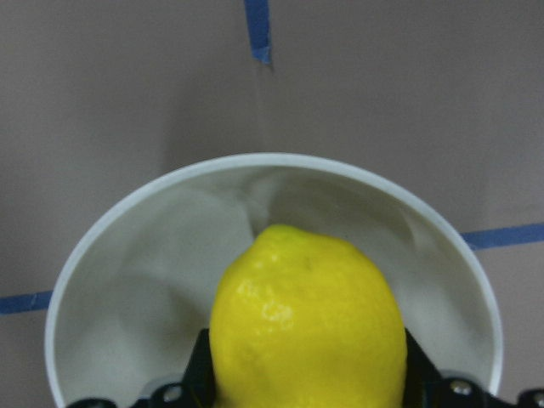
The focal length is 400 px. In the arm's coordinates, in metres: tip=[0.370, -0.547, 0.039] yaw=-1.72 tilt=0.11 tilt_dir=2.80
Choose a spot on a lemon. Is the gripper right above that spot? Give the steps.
Lemon: pixel (308, 322)
Spot straight below the gripper: (298, 296)
Gap right in the image ≈ 0.001 m
Gap up in the image ≈ 0.027 m (measured parallel to the ground, though from here the point appears below the landing spot)
Image right, in the arm's axes = (cos(yaw), sin(yaw)) = (cos(-1.72), sin(-1.72)) = (-0.149, -0.989)
Image up, in the arm's axes = (-sin(yaw), cos(yaw)) = (0.989, -0.149)
Move = gap right * image right + gap up * image up = 0.001 * (-0.149, -0.989) + 0.027 * (0.989, -0.149) = (0.027, -0.005) m
Target = tip + move = (0.370, -0.547) + (0.027, -0.005) = (0.397, -0.552) m
Distance to move = sqrt(0.027^2 + (-0.005)^2) = 0.027 m
Lined up (within 0.02 m)? 0.027 >= 0.02, so no
